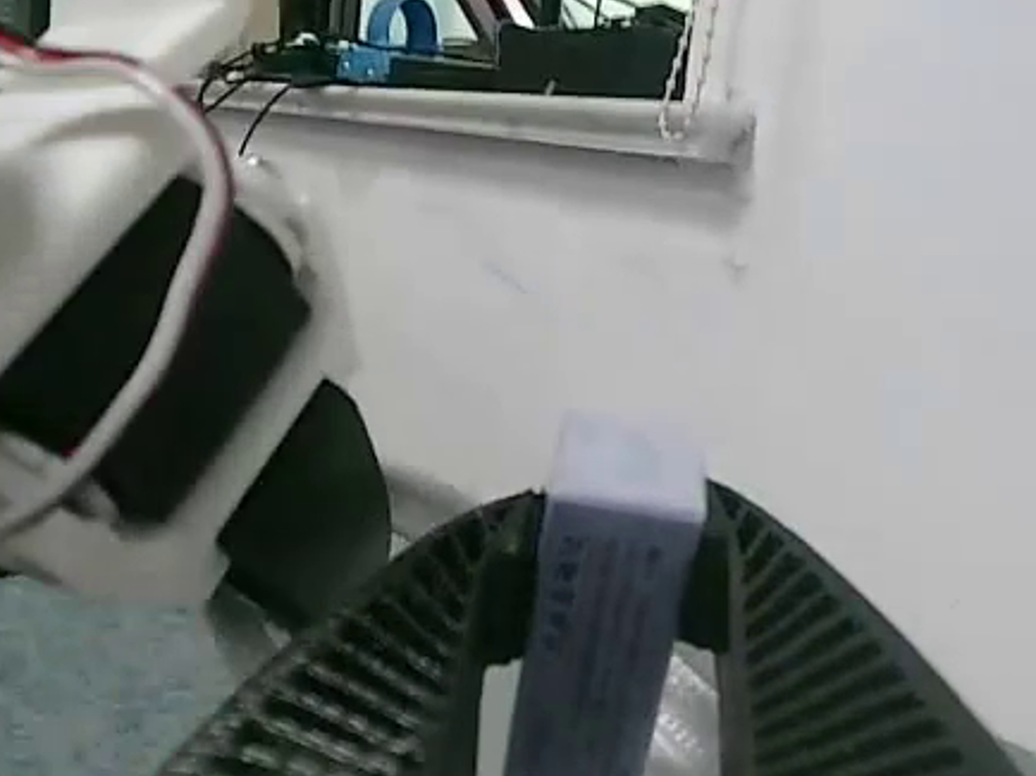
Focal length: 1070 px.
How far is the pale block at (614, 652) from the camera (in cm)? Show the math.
True span ≈ 1.6 cm
Edges: (529, 638), (668, 662)
Span in the image = √((668 − 529)² + (662 − 638)²) = 141 px
Distance = focal length × true span / span in the image = 1070 × 1.6 / 141 = 12.1 cm
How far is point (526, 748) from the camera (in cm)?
12.6
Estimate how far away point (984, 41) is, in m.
0.507
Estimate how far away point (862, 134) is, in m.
0.558
